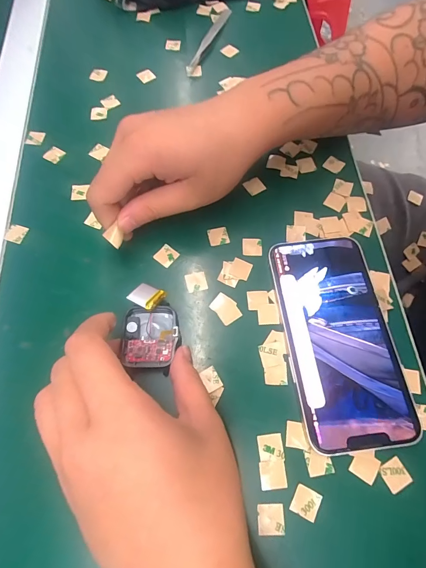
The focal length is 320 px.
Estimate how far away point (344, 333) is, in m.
0.220
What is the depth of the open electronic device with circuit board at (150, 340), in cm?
22.2
